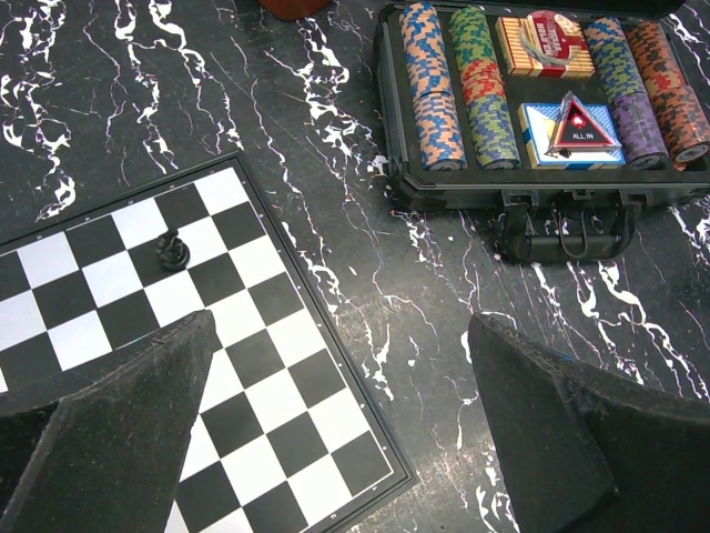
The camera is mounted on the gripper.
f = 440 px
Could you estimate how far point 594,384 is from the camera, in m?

0.084 m

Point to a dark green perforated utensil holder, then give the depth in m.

not found

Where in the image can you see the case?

444,191

